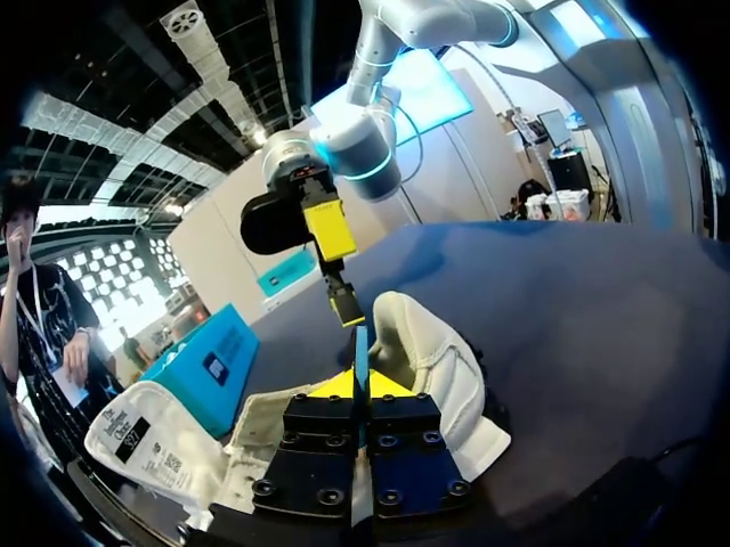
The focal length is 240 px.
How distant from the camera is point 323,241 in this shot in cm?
15.6

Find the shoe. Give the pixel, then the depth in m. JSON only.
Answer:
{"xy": [444, 367], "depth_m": 0.102}

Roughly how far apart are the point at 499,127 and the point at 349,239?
3009 millimetres

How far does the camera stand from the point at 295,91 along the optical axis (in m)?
4.260

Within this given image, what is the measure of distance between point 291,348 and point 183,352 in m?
0.223

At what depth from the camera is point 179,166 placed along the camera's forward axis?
3989mm

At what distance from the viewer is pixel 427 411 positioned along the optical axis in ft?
0.236

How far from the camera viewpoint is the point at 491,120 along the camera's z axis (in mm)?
2017

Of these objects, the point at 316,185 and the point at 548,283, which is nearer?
the point at 316,185

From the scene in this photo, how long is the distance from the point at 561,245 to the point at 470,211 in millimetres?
2276

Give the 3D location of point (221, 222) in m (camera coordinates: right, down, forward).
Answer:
(-1.366, -0.547, 2.008)

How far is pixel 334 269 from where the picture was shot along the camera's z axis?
0.266 meters

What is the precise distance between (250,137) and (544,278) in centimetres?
659.1

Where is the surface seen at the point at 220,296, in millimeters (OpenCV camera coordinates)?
(-1497, 186, 2224)

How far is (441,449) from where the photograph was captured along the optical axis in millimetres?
60

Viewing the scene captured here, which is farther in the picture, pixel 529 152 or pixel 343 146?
pixel 529 152

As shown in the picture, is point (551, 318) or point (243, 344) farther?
point (243, 344)

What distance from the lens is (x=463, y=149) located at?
6.792 feet
